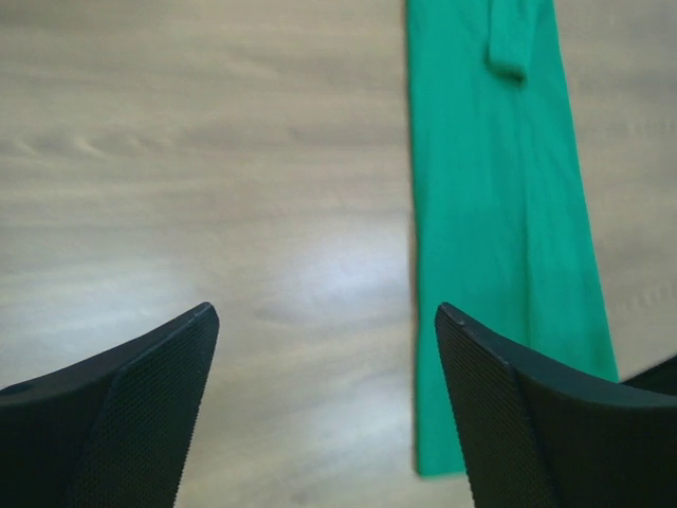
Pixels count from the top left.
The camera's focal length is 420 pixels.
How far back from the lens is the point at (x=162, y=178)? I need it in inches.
12.1 inches.
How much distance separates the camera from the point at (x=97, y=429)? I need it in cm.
7.7 centimeters.
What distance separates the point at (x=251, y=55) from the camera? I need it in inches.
13.9 inches.
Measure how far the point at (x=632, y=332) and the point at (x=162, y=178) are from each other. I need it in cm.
49.9 centimeters.
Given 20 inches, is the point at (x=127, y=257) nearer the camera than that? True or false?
True.
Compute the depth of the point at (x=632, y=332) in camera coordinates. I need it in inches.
17.9 inches.
